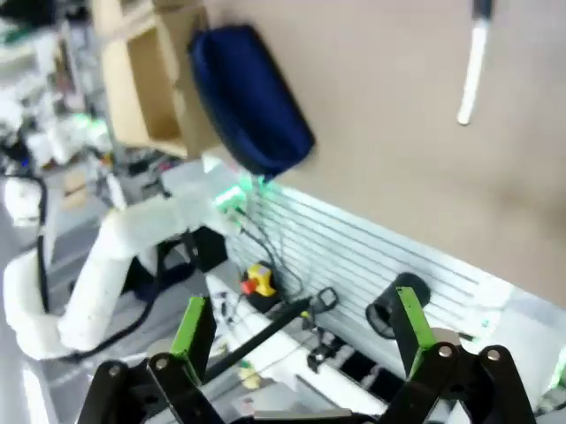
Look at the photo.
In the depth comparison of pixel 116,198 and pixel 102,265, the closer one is pixel 102,265.
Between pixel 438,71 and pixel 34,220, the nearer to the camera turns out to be pixel 438,71.
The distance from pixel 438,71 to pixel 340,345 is 699 mm.
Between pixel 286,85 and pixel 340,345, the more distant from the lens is pixel 340,345.
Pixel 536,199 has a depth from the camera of 219 mm.
